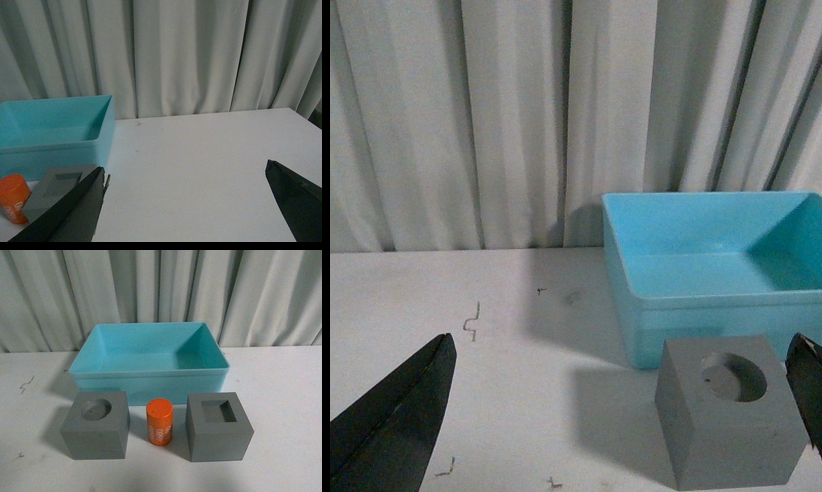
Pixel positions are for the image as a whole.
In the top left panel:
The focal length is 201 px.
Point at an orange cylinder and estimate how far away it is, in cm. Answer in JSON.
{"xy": [13, 198], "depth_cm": 33.7}
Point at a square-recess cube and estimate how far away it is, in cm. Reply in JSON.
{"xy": [58, 184], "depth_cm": 35.9}
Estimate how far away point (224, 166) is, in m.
0.487
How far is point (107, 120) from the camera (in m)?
0.516
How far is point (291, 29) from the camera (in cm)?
59.0
